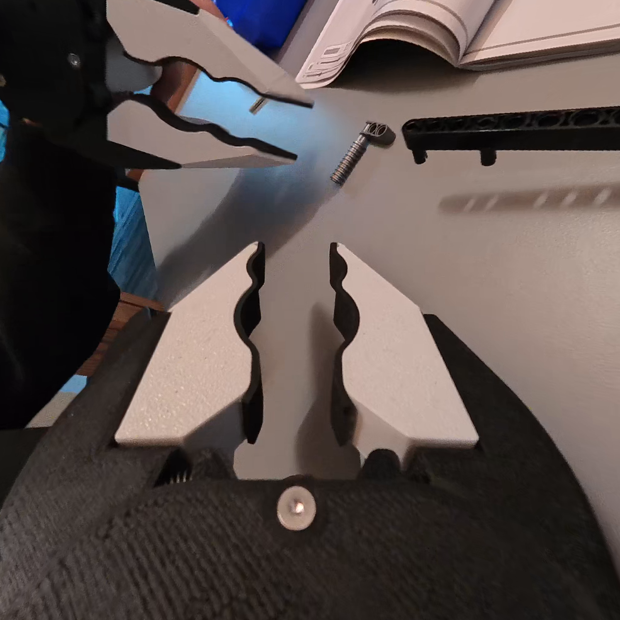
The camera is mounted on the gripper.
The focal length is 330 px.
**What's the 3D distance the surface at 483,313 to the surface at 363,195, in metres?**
approximately 0.089 m

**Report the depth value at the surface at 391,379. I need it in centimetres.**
approximately 7.7 cm

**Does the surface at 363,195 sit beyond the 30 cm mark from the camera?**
no

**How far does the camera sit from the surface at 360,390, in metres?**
approximately 0.074 m

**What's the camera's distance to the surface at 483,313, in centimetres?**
approximately 11.7 cm

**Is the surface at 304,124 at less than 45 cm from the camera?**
yes

